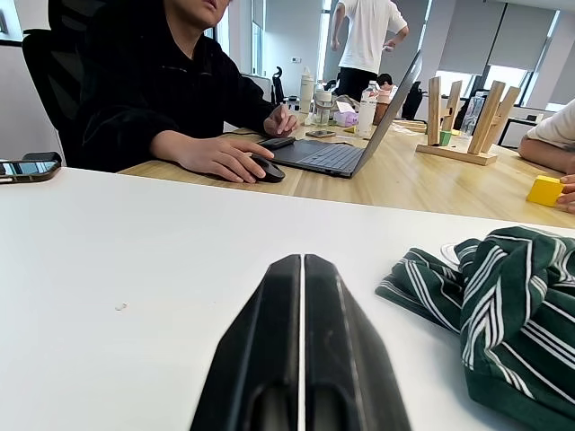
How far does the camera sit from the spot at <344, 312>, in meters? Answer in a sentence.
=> Looking through the camera, the spot at <344, 312> is about 0.07 meters away.
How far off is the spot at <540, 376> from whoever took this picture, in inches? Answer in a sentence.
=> The range from the camera to the spot at <540, 376> is 6 inches.
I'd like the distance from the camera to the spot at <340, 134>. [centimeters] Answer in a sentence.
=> The camera is separated from the spot at <340, 134> by 93 centimeters.
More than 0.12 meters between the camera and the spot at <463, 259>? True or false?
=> true
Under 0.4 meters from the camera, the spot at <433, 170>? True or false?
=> false
